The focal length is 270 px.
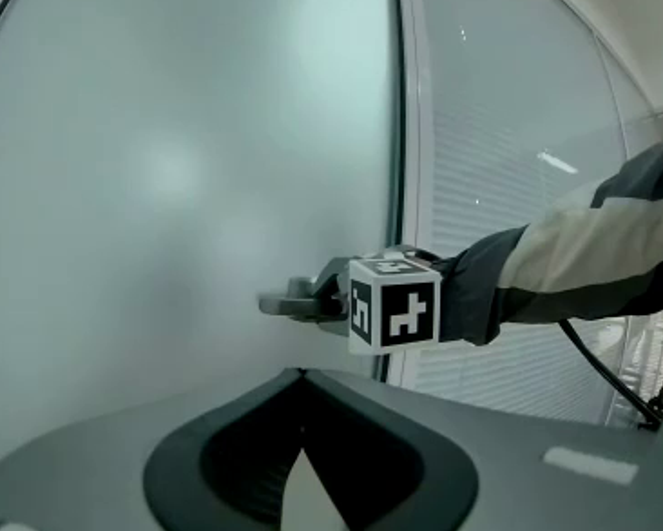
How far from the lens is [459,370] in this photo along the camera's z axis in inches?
20.24

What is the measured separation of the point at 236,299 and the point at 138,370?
0.584ft

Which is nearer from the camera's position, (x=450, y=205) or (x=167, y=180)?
(x=167, y=180)

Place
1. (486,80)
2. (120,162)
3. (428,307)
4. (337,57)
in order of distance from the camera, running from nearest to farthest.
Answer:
(428,307), (120,162), (337,57), (486,80)

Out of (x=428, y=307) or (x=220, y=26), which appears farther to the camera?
(x=220, y=26)

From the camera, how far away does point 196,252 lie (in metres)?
0.347

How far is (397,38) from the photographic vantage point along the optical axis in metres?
0.441

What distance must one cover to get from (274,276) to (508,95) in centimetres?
70.1

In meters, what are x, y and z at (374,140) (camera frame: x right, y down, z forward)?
(0.074, -0.207, 0.428)

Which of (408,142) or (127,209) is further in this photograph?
(408,142)

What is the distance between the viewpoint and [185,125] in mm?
332

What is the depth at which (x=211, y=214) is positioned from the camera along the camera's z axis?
352 millimetres

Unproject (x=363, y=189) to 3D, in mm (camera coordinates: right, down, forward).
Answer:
(52, -121, 424)

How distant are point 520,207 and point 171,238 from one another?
2.331 feet

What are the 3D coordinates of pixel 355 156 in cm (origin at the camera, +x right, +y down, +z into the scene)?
(4.1, -17.4, 41.8)

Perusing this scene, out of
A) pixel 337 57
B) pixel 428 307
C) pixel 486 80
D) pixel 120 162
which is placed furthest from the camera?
pixel 486 80

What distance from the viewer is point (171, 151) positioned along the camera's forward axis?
0.328m

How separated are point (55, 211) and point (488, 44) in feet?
3.204

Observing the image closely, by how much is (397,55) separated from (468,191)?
0.300m

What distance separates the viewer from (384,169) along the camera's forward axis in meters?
0.436

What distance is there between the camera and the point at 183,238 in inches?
13.40

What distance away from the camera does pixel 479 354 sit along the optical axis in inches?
20.86

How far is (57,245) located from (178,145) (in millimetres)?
234
